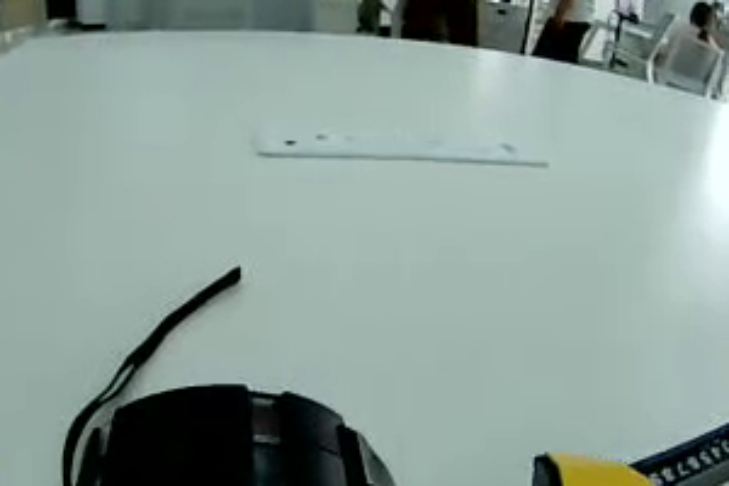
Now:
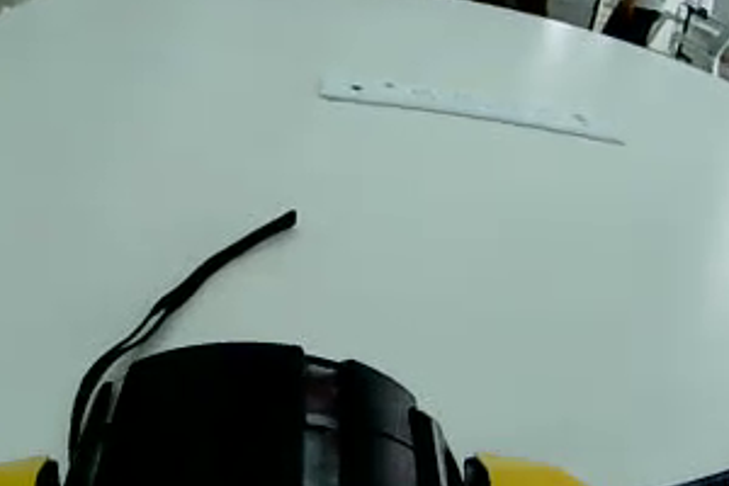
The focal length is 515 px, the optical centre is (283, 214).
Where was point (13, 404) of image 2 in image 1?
[3, 464]
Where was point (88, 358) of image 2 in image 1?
[67, 417]
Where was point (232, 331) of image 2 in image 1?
[192, 378]
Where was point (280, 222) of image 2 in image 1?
[226, 279]
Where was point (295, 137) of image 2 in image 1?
[237, 194]
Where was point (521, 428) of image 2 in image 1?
[469, 443]
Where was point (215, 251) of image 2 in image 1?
[169, 311]
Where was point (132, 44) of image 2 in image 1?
[76, 112]
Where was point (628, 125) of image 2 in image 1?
[559, 144]
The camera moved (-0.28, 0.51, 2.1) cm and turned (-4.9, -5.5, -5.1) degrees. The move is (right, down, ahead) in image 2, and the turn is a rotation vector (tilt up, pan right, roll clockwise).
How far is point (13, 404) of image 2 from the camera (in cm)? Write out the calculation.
Same point in image 1: (3, 464)
Lens distortion: too large to triangulate
Estimated depth ~ 16.1 cm
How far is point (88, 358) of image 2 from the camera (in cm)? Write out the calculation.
Same point in image 1: (67, 417)
Lens distortion: too large to triangulate
Estimated depth ~ 18.3 cm
